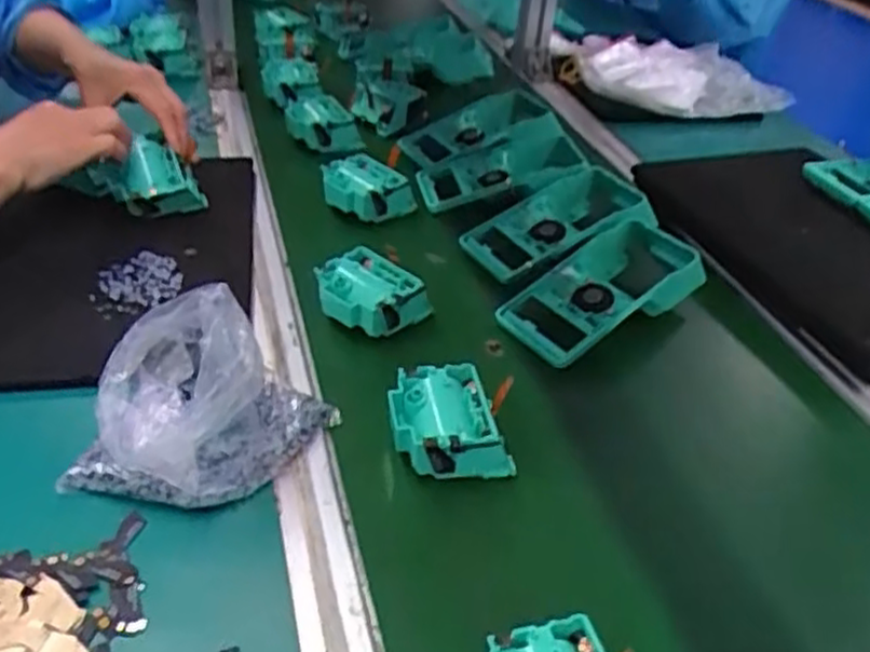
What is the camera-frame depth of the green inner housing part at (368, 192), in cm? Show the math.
Opposite edges: (322, 188), (411, 188)
True size across the line of sight: about 8.9 cm
Size in pixels = 411 - 322 = 89 px
Focal length: about 780 px
Distance from the camera = focal length * true size / size in pixels = 780 * 8.9 / 89 = 78.0 cm
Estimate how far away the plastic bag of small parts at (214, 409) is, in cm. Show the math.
Opposite edges: (55, 488), (248, 318)
True size across the line of sight: about 16.2 cm
Size in pixels = sqrt((248 - 55)^2 + (488 - 318)^2) = 257 px
Distance from the camera = focal length * true size / size in pixels = 780 * 16.2 / 257 = 49.2 cm
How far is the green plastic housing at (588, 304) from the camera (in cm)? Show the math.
Opposite edges: (516, 338), (686, 244)
True size across the line of sight: about 17.0 cm
Size in pixels = sqrt((686 - 516)^2 + (338 - 244)^2) = 194 px
Distance from the camera = focal length * true size / size in pixels = 780 * 17.0 / 194 = 68.4 cm
